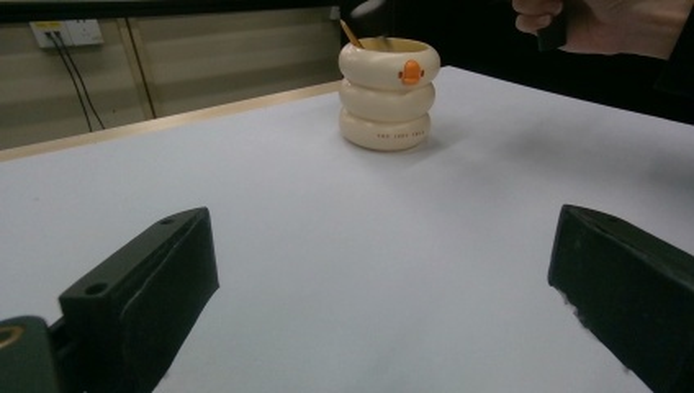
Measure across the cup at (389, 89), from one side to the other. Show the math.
Actual size: about 9.3 cm
Edges: (343, 82), (433, 97)
Apparent size = sqrt((433 - 343)^2 + (97 - 82)^2) = 91 px
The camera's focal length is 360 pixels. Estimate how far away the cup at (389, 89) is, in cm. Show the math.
Depth = focal length * actual size / apparent size = 360 * 9.3 / 91 = 36.8 cm
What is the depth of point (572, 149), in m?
0.392
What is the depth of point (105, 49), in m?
1.228
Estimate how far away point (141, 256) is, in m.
0.069
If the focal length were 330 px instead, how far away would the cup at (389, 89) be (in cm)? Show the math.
Depth = focal length * actual size / apparent size = 330 * 9.3 / 91 = 33.7 cm
